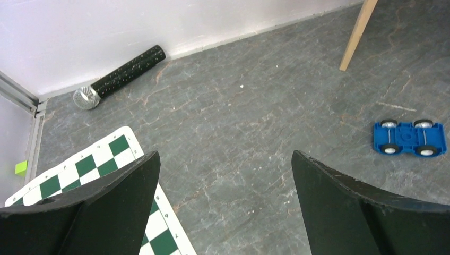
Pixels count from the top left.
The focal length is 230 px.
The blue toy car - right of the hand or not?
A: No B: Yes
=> B
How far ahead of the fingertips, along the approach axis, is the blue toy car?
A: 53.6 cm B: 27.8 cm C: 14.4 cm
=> C
